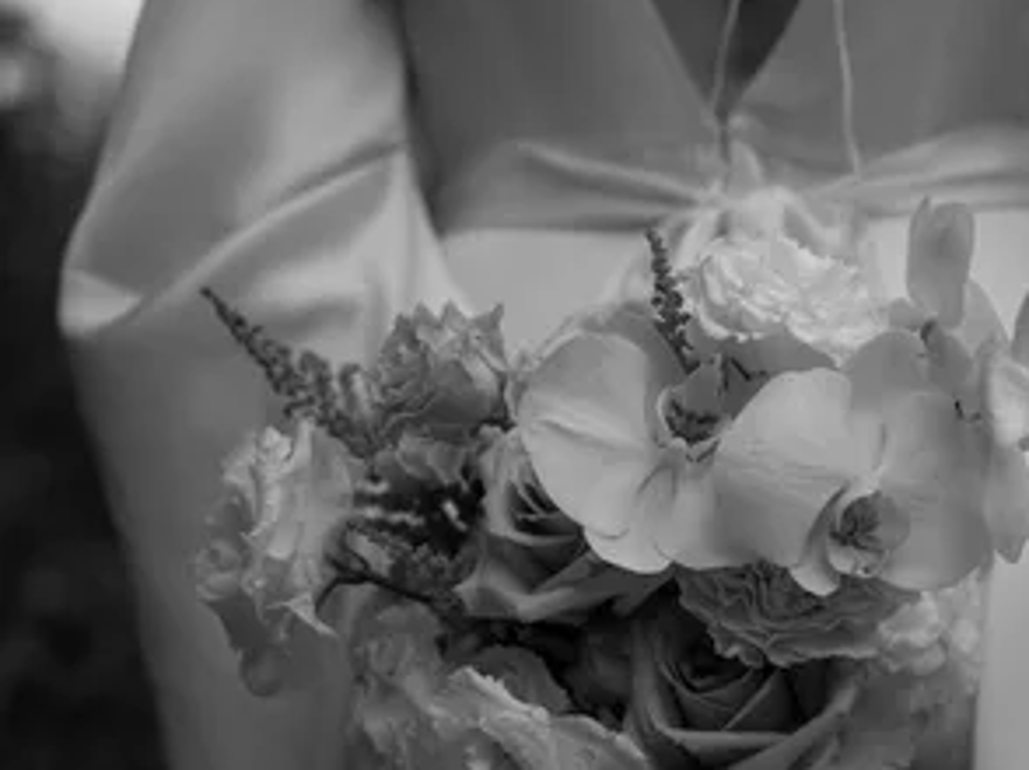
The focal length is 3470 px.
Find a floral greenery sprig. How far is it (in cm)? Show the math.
Location: (306, 379)
Edges: (201, 292), (376, 442)
Size in the image = sqrt((376 - 201)**2 + (442 - 292)**2) = 230 px
Real size ~ 7.6 cm
Distance from the camera = focal length * real size / size in the image = 3470 * 7.6 / 230 = 114.7 cm
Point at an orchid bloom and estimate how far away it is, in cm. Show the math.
Location: (992, 362)
Edges: (946, 204), (1023, 547)
Size in the image = sqrt((1023 - 946)**2 + (547 - 204)**2) = 352 px
Real size ~ 10.7 cm
Distance from the camera = focal length * real size / size in the image = 3470 * 10.7 / 352 = 105.5 cm
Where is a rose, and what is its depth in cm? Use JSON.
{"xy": [747, 754], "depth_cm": 108.0}
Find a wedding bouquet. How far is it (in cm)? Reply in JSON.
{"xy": [656, 561], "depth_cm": 105.0}
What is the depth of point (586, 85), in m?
1.281
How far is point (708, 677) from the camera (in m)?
1.086
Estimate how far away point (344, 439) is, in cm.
113.0
